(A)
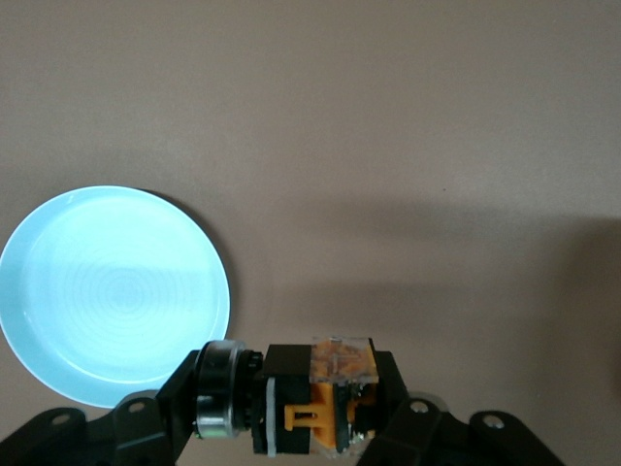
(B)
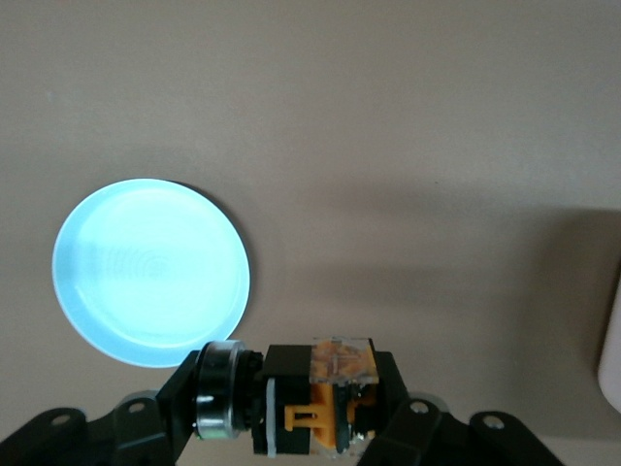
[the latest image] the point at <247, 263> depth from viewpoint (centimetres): 35.5
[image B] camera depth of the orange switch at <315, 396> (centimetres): 12.7
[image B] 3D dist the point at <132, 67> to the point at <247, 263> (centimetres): 20.5
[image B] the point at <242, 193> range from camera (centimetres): 36.1
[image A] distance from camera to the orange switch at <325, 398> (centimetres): 12.6
